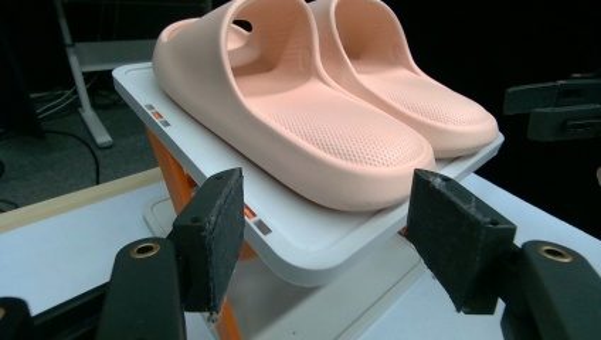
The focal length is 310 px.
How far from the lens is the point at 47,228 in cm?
32.4

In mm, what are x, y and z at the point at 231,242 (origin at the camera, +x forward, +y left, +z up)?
(84, 19, -20)

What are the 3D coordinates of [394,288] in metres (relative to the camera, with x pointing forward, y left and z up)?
(0.319, -0.098, -0.123)

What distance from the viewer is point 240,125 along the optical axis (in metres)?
0.174

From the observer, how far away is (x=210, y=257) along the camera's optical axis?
69 millimetres

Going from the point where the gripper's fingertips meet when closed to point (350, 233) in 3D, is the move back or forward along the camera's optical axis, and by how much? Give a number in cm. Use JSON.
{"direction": "forward", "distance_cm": 3.3}

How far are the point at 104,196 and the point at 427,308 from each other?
16.07 inches

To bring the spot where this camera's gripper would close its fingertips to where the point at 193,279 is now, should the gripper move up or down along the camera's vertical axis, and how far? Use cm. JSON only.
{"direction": "down", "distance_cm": 1.8}

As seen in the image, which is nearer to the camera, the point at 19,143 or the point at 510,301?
the point at 510,301

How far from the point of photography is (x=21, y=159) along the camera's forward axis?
1389 millimetres

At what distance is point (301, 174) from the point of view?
6.00 inches

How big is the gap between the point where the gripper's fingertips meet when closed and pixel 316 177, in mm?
34

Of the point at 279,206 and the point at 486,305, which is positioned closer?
the point at 486,305

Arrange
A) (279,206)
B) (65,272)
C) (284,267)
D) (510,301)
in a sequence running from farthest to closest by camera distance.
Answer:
(65,272)
(279,206)
(284,267)
(510,301)

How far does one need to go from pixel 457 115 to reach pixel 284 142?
0.121m

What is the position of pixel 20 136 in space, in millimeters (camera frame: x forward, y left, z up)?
(1513, 1387, 167)

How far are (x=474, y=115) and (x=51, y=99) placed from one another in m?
2.283

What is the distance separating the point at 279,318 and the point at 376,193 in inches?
7.52

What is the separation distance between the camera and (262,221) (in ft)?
0.474

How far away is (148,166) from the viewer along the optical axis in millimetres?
1478

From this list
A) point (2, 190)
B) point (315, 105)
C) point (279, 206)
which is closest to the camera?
point (279, 206)

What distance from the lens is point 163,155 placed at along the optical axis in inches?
8.34

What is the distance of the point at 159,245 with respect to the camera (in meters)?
0.065

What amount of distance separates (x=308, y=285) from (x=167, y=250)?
0.081m

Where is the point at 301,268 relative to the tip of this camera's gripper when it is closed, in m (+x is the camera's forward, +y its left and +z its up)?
(0.014, 0.009, -0.033)

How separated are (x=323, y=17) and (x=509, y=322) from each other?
0.230 meters

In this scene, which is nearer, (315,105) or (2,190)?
(315,105)
